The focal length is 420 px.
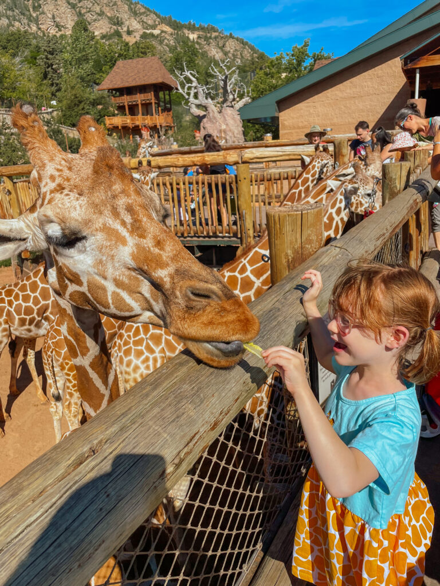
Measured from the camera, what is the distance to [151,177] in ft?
24.1

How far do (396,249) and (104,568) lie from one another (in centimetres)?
329

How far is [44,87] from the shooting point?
163 ft

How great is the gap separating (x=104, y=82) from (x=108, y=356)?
5536 cm

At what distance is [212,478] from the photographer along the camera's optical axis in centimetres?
396

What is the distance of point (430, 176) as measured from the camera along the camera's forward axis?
15.2 ft

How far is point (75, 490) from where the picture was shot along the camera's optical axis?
0.83 metres

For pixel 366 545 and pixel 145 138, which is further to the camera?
pixel 145 138

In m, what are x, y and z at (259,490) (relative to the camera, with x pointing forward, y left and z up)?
(3.24, -0.30, -1.51)

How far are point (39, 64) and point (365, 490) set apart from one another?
228ft

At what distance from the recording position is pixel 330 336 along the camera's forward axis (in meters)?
1.85

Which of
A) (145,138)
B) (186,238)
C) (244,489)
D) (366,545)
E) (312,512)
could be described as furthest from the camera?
(145,138)

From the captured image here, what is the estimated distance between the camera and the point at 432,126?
5.17 m

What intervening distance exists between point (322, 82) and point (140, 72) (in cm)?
3818

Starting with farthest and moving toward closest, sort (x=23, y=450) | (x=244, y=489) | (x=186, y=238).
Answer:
1. (x=186, y=238)
2. (x=23, y=450)
3. (x=244, y=489)

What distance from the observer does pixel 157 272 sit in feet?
6.28

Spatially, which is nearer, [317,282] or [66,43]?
[317,282]

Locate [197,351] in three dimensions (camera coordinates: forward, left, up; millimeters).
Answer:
(1437, 75, -197)

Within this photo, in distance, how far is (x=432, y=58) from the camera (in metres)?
14.0

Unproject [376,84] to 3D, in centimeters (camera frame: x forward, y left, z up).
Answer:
(1738, -638, 854)

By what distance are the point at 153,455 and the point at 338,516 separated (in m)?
1.00

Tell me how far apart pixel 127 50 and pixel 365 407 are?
3274 inches

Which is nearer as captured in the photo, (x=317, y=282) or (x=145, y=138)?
(x=317, y=282)
